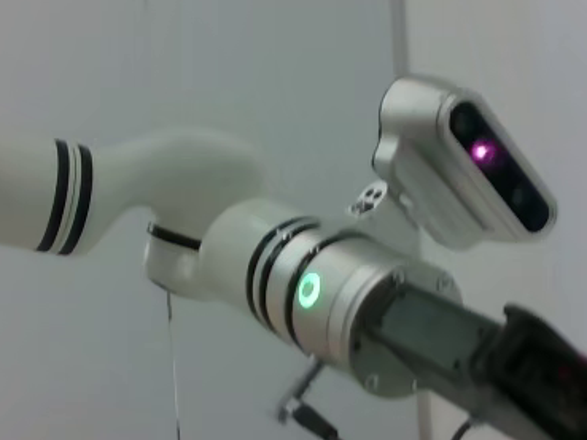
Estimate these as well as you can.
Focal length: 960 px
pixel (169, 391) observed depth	1.4 metres.
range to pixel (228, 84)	1.4 metres.
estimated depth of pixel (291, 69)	1.4 metres.
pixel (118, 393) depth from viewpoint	1.4 metres.
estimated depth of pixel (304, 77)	1.4 metres.
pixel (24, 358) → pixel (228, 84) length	0.5 metres.
